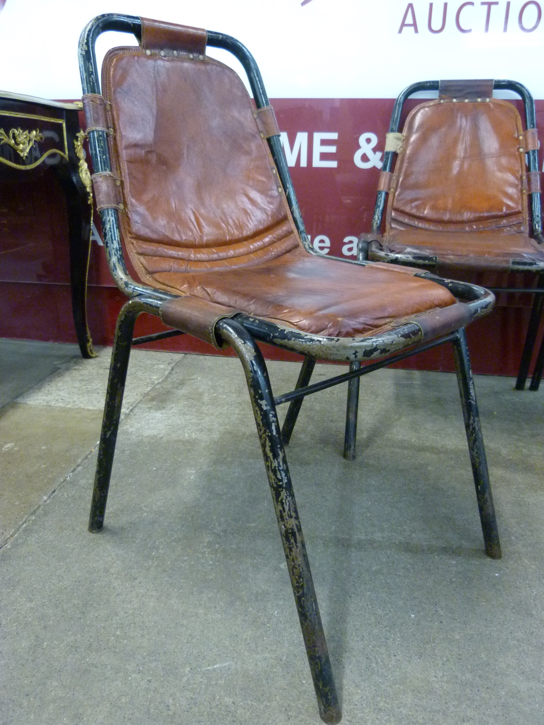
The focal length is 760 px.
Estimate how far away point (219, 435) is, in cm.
154.3
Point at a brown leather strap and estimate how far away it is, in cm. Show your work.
Pixel: (196, 317)
Opposite edges: (161, 307), (227, 343)
Apparent size = √((227 − 161)² + (343 − 307)²) = 75 px
Physical size ≈ 9.1 cm
Distance = focal length × physical size ÷ apparent size = 760 × 9.1 ÷ 75 = 92.2 cm
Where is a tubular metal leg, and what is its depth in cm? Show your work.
Pixel: (112, 413)
Opposite edges: (93, 530), (130, 302)
Apparent size = √((130 − 93)² + (530 − 302)²) = 231 px
Physical size ≈ 34.1 cm
Distance = focal length × physical size ÷ apparent size = 760 × 34.1 ÷ 231 = 112.2 cm
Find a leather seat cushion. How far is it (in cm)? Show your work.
Pixel: (316, 293)
Opposite edges: (157, 283), (453, 302)
Apparent size = √((453 − 157)² + (302 − 283)²) = 297 px
Physical size ≈ 38.7 cm
Distance = focal length × physical size ÷ apparent size = 760 × 38.7 ÷ 297 = 99.0 cm
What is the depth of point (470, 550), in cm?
118.5
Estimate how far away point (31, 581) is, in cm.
110.6
